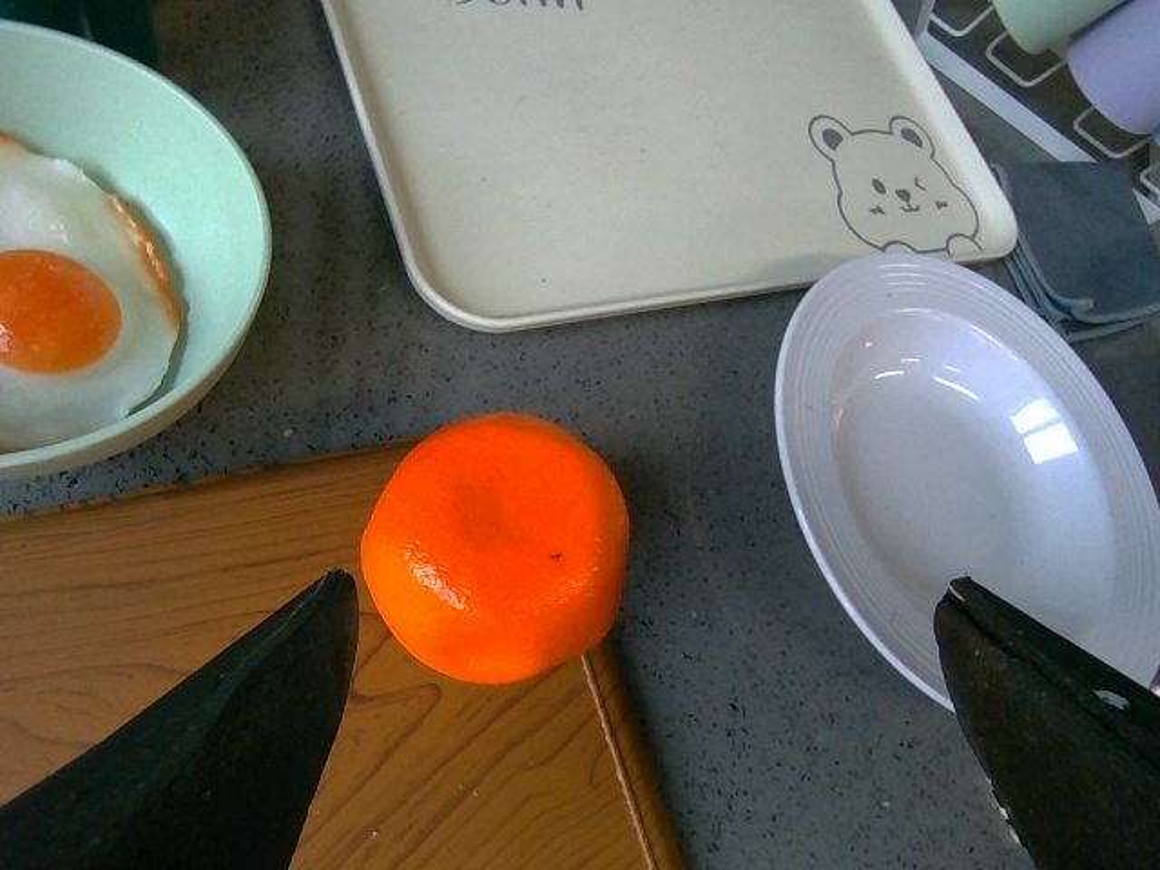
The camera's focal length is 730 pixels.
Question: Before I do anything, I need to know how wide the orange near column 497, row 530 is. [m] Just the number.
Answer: 0.071

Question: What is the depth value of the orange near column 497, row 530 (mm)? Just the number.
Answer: 181

